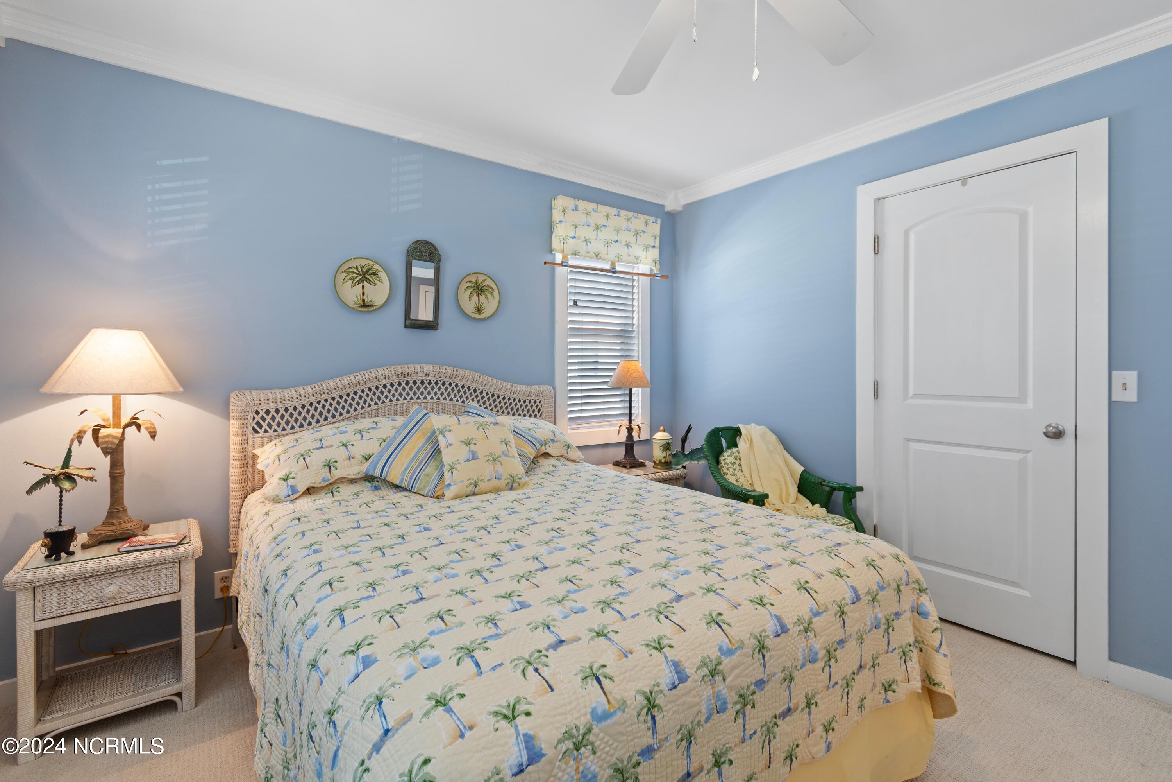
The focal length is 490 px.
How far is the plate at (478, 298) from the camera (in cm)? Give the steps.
Endpoints: (478, 272), (478, 319)
Real size ≈ 26.6 cm
Apparent size = 319 − 272 = 47 px
Depth = focal length × real size ÷ apparent size = 490 × 26.6 ÷ 47 = 277.3 cm
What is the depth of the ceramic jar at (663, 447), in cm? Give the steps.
Endpoints: (661, 426), (661, 468)
Real size ≈ 25.4 cm
Apparent size = 468 − 426 = 42 px
Depth = focal length × real size ÷ apparent size = 490 × 25.4 ÷ 42 = 296.3 cm
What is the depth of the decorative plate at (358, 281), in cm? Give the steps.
Endpoints: (334, 284), (390, 284)
Real size ≈ 27.7 cm
Apparent size = 390 − 334 = 56 px
Depth = focal length × real size ÷ apparent size = 490 × 27.7 ÷ 56 = 242.4 cm
